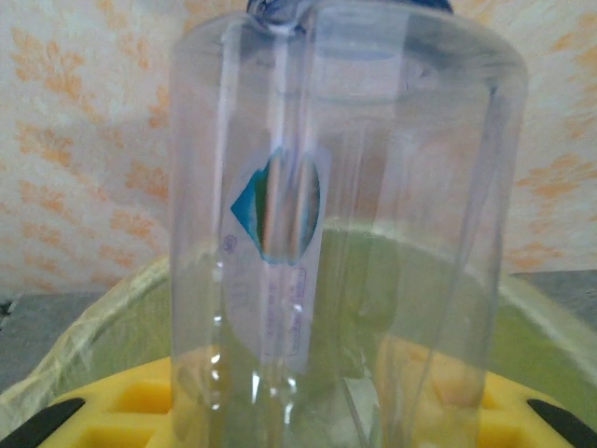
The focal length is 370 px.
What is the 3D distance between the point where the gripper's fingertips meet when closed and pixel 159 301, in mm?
140

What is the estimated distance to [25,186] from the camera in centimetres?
37.8

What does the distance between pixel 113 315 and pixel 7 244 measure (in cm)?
42.2

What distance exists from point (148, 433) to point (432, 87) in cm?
17.9

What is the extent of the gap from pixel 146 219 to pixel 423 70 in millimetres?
337

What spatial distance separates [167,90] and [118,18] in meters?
0.053

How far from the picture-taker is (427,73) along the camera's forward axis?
0.174m

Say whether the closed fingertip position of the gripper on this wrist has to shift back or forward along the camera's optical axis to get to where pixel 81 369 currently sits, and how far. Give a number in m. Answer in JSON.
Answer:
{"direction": "forward", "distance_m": 0.094}

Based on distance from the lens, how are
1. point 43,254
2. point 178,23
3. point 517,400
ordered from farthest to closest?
1. point 43,254
2. point 178,23
3. point 517,400

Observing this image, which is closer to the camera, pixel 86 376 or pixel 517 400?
pixel 517 400

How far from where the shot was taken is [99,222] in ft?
1.388

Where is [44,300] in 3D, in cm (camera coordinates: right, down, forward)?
(-44.3, 13.6, 62.0)

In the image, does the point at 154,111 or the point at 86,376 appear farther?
the point at 154,111

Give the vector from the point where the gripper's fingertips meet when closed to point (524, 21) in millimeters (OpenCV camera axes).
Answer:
(125, -148, 110)

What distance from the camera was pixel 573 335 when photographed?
0.129m

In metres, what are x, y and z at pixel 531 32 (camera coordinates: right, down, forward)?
(0.132, -0.109, 0.208)

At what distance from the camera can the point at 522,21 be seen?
20.4cm

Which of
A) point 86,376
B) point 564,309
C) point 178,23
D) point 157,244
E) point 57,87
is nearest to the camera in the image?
point 86,376

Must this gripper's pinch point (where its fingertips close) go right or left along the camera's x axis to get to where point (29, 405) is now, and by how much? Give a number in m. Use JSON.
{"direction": "left", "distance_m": 0.131}

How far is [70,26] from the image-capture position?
232 mm

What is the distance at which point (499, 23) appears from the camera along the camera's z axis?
0.677 feet

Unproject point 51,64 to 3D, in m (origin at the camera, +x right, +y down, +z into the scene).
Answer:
(-0.178, -0.111, 0.257)

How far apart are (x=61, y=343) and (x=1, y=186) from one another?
29.4cm

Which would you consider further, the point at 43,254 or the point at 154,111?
the point at 43,254

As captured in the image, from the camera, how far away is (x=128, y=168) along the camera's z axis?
13.39 inches

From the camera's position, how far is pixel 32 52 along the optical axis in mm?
251

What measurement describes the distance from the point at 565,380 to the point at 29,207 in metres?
0.499
